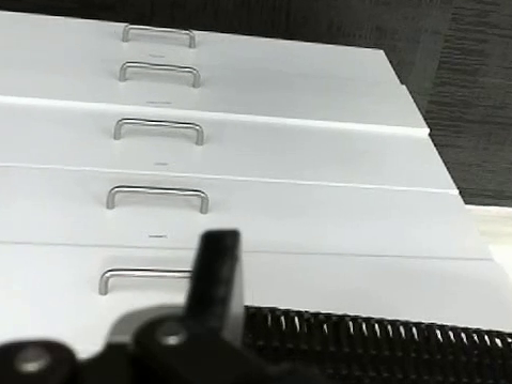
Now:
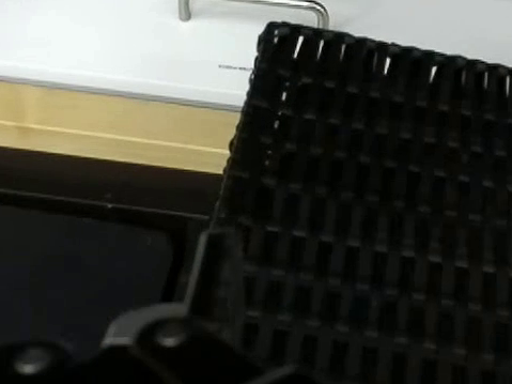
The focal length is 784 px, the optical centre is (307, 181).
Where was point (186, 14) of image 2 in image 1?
[105, 289]
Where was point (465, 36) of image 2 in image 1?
[310, 285]
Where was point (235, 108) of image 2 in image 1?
hidden
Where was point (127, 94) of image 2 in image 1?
hidden
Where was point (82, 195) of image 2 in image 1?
out of view
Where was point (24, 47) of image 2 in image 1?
out of view
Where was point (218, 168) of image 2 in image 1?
out of view
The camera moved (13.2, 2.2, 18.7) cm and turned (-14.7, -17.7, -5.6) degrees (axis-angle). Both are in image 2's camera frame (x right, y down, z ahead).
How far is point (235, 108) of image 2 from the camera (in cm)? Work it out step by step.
Same point in image 1: hidden, so can't triangulate
Estimated depth ≈ 52.6 cm
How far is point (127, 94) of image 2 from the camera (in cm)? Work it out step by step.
Same point in image 1: hidden, so can't triangulate
Estimated depth ≈ 52.9 cm
